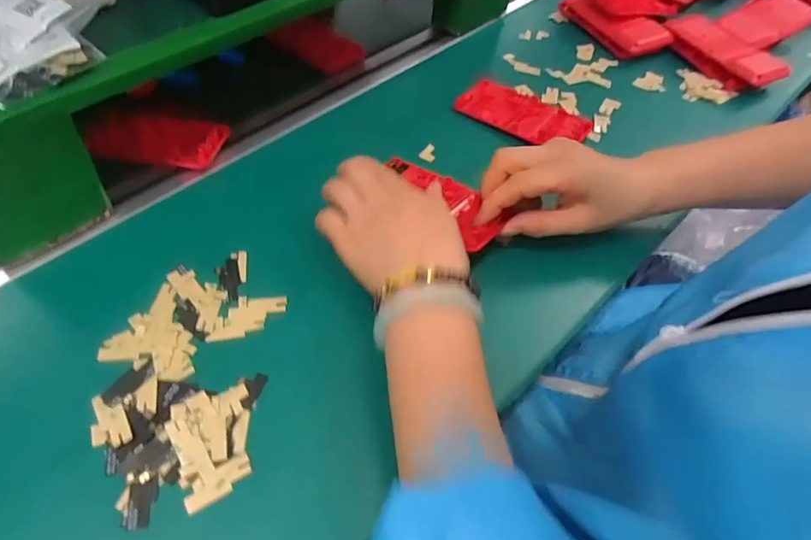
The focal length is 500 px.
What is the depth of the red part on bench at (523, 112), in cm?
48.2
